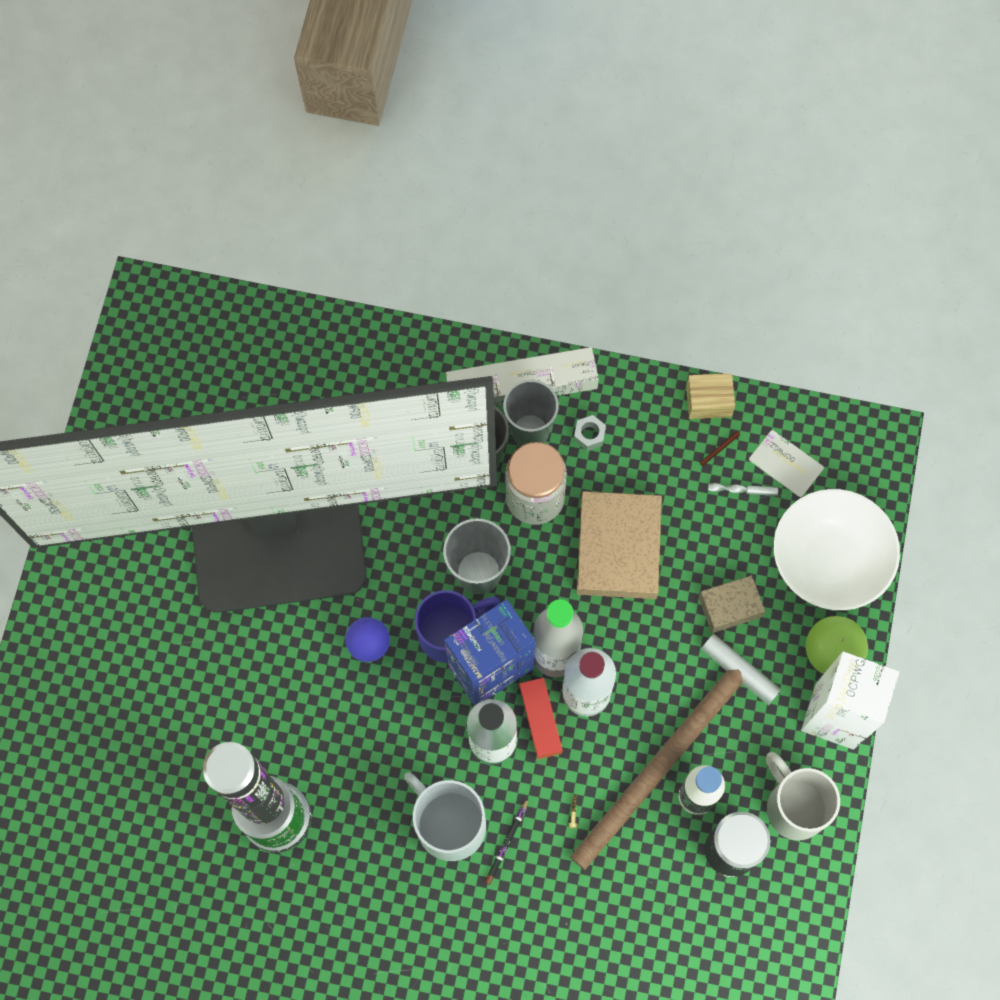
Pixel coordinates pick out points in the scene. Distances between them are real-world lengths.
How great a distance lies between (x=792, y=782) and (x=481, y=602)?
45.1cm

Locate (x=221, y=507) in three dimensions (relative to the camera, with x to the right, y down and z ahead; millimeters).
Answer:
(-337, 9, 2135)

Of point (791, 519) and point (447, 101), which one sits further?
point (447, 101)

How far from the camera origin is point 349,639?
223.2cm

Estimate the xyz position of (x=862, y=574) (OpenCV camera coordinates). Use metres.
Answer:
(0.471, 0.097, 2.293)

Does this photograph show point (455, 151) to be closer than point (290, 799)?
No

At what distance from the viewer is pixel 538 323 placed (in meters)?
3.318

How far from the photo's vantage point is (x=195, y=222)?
3.387 meters

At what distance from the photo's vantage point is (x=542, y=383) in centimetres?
227.4

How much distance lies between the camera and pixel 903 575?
316.7cm

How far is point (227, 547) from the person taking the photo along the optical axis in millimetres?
2307

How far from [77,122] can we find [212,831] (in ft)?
5.774

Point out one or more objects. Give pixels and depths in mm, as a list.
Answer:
- box (619, 545): 2281 mm

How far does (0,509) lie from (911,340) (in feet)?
6.156

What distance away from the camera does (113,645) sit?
228.0cm

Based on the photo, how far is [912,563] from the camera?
10.413 ft

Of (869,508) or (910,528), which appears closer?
(869,508)

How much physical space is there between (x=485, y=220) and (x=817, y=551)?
131.2cm
